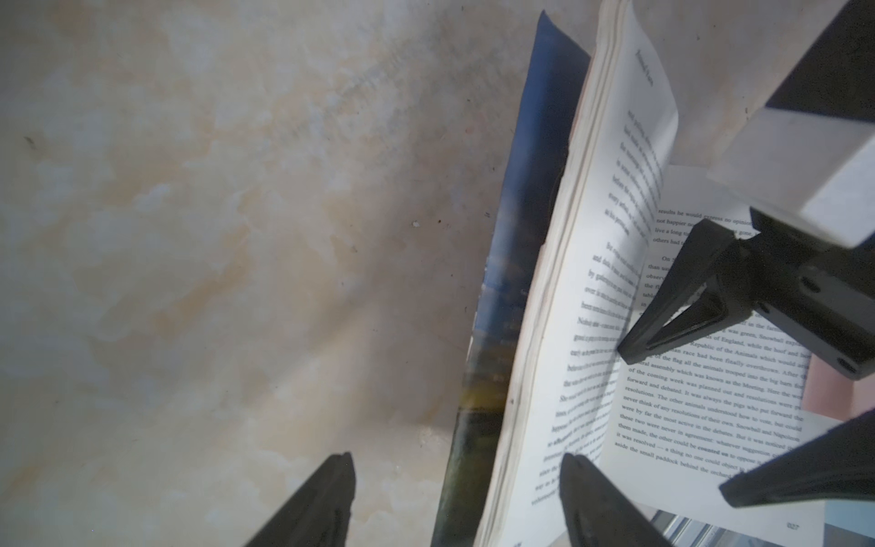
How far ahead of the fingertips, in the direction they point, is the page at x=706, y=416?
roughly 76 mm
Must the jaws be moved left so they line up with the page at x=706, y=416?
nope
